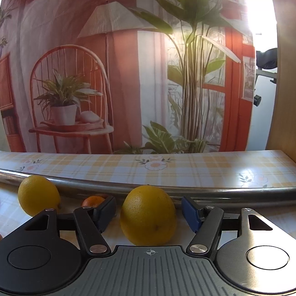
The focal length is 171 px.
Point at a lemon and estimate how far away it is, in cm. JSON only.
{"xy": [148, 215], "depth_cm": 13.5}
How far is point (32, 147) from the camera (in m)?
0.730
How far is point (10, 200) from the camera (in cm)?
20.7
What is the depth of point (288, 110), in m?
0.301
